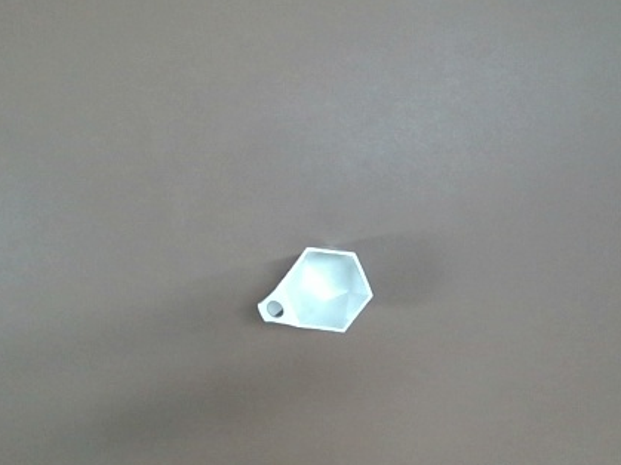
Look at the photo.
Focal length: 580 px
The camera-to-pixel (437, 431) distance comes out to 64.0 centimetres.
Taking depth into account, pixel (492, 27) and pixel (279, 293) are 35.2 centimetres apart.
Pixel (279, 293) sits 58.1 centimetres from the camera.
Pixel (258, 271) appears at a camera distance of 63.5 centimetres.
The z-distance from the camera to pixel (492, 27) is 59.5 centimetres.
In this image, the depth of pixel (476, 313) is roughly 62.4 centimetres.
